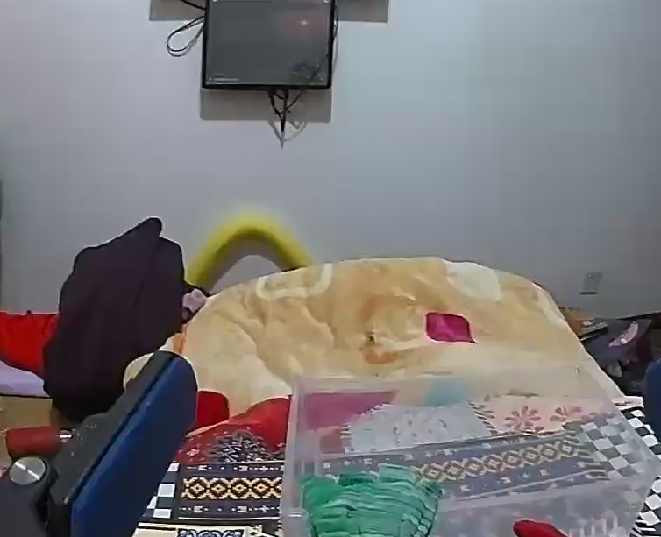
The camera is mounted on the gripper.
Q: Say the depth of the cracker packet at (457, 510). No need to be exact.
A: There isn't a cracker packet in this view.
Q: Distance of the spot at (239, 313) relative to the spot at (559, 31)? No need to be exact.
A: Best guess: 145 cm.
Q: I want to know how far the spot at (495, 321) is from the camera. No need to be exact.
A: 96 cm from the camera.
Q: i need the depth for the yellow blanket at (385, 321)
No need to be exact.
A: Maybe 94 cm.
